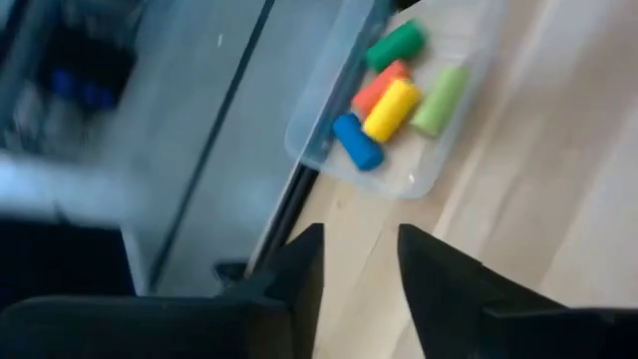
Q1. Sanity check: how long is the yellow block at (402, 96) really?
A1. 63 millimeters

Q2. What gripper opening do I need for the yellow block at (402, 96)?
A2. 31 millimeters

